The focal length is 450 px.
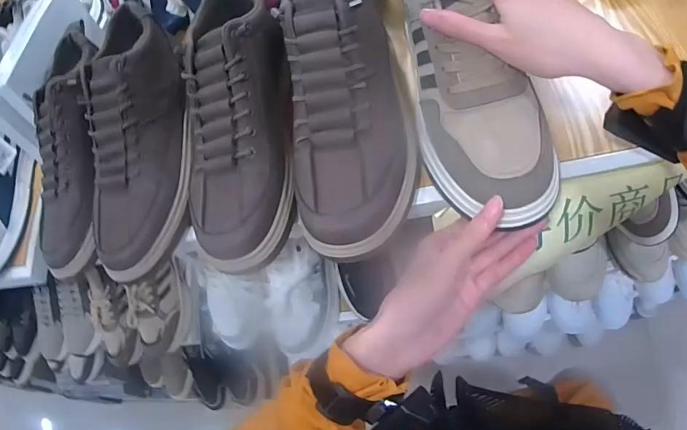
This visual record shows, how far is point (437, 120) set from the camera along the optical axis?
329mm

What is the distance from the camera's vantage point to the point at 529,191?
11.48 inches

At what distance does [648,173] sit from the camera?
32.1 centimetres

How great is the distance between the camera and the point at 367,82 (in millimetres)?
342

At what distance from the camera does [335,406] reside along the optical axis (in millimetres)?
323

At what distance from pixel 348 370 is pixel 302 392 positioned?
4.2 cm

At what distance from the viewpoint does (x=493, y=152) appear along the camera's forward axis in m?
0.296

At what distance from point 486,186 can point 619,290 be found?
795mm

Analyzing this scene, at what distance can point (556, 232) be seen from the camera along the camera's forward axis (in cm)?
35.2

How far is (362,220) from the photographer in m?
0.324

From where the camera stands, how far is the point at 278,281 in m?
0.694

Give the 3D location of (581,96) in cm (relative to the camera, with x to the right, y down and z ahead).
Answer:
(21.9, -10.8, 36.3)

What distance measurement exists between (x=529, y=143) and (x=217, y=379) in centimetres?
104.8

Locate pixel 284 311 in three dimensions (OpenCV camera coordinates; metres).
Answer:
(-0.093, 0.148, 0.677)

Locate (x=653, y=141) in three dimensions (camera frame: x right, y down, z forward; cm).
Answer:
(21.5, -4.7, 25.5)
